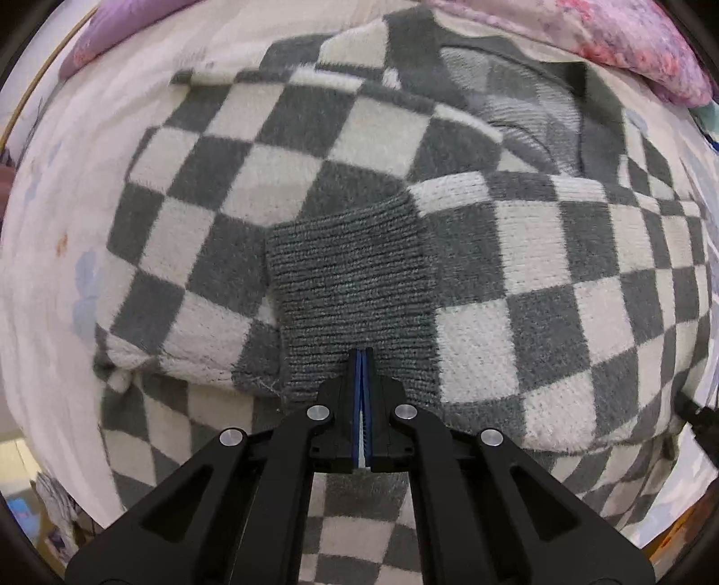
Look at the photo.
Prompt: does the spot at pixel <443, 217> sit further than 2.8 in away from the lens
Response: yes

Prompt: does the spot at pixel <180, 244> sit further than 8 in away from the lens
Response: no

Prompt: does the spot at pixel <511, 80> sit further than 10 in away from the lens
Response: no

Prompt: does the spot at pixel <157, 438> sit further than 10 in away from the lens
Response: no

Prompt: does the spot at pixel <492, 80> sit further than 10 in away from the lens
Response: no

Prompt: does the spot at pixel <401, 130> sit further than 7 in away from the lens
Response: no

